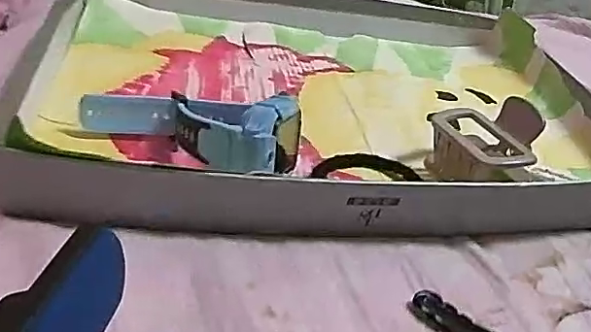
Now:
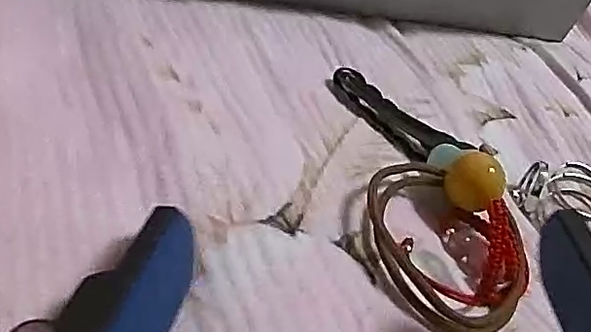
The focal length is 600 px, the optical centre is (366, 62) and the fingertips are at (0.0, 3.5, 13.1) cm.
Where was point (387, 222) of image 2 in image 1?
out of view
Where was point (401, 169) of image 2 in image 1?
out of view
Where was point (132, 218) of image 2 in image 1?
out of view
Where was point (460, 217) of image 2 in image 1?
out of view
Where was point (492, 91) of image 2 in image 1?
[569, 288]
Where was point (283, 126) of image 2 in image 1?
out of view
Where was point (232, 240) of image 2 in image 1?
out of view
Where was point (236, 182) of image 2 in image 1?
out of view
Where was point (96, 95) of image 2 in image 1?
out of view
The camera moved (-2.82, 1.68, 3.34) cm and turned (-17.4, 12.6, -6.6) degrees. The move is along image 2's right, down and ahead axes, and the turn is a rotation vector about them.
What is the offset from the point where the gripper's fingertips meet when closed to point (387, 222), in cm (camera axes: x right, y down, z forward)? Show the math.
Same point in image 1: out of view, so can't triangulate
Depth by eye: about 15.6 cm
Right of the camera = (x - centre x) * depth / focal length = (387 - 366) * 15.6 / 600 = 0.5 cm
Down from the camera = (y - centre y) * depth / focal length = (222 - 62) * 15.6 / 600 = 4.2 cm
Offset = (right, down, depth) - fingertips = (0.5, 4.2, 15.6) - (0.0, 3.5, 13.1) = (0.5, 0.7, 2.5) cm
Would closing now pinch that exact spot? no
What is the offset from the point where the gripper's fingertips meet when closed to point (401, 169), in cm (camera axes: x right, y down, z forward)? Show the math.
Same point in image 1: out of view, so can't triangulate
Depth by eye: about 17.6 cm
Right of the camera = (x - centre x) * depth / focal length = (401 - 366) * 17.6 / 600 = 1.0 cm
Down from the camera = (y - centre y) * depth / focal length = (169 - 62) * 17.6 / 600 = 3.1 cm
Offset = (right, down, depth) - fingertips = (1.0, 3.1, 17.6) - (0.0, 3.5, 13.1) = (1.0, -0.4, 4.5) cm
Would closing now pinch that exact spot? no
